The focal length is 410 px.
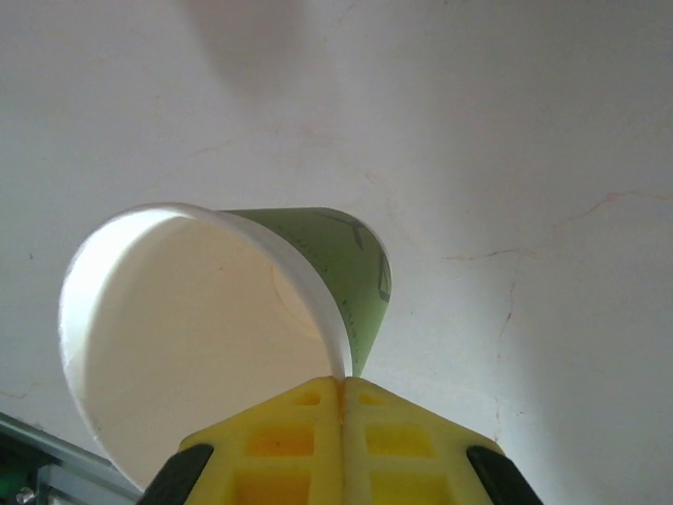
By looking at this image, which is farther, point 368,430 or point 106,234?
point 106,234

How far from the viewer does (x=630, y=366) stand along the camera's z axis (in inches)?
8.04

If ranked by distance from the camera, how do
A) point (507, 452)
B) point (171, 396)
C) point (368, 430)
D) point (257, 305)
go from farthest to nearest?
point (507, 452), point (257, 305), point (171, 396), point (368, 430)

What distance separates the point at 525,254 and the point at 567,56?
97 mm

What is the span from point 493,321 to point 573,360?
4.4 cm

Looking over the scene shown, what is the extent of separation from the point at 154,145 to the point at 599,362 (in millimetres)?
292

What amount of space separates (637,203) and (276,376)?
0.604ft

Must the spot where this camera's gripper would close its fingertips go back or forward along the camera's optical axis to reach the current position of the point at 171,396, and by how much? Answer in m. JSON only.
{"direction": "forward", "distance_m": 0.045}

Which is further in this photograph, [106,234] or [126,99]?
[126,99]

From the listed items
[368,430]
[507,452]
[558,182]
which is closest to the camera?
[368,430]

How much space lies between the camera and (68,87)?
288mm

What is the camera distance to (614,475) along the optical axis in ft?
0.701

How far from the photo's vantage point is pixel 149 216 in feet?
0.340

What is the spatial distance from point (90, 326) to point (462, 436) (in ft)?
0.354

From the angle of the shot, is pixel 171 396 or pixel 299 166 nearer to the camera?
pixel 171 396

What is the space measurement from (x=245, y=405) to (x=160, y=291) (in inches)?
1.99

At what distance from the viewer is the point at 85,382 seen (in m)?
0.120

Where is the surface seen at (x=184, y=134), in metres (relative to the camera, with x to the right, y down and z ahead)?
(-0.096, -0.076, 0.264)

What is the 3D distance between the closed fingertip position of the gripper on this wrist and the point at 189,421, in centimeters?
7.0

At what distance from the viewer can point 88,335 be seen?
12.1cm

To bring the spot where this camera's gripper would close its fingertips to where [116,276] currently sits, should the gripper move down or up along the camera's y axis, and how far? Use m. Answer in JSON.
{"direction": "up", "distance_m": 0.027}

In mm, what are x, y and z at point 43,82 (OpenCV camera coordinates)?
(-209, -122, 294)

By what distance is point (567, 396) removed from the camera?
0.215m

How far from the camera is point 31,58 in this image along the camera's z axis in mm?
295

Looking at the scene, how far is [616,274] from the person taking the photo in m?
0.201

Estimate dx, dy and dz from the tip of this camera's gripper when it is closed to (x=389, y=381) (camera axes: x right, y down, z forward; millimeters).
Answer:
(31, 43, 151)

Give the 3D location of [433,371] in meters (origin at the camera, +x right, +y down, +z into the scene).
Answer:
(0.057, 0.068, 0.236)
